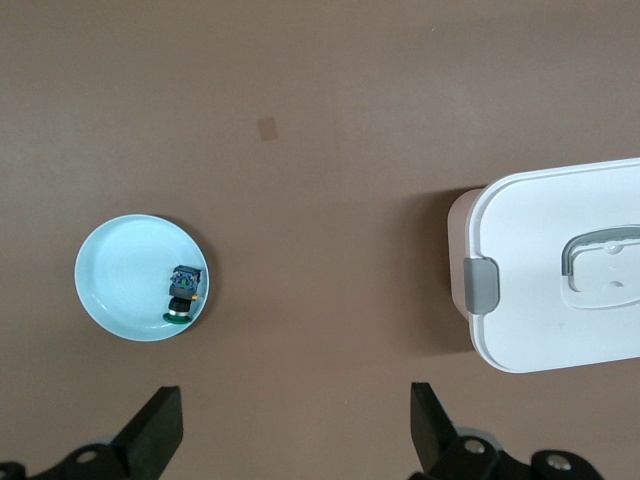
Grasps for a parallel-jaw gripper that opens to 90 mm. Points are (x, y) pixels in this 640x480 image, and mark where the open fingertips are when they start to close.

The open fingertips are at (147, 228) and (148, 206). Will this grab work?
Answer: Yes

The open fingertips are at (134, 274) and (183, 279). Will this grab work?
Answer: No

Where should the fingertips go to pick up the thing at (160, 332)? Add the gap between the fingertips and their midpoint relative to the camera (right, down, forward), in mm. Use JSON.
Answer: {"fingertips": [[164, 304], [186, 334]], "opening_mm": 55, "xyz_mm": [-217, 111, 568]}

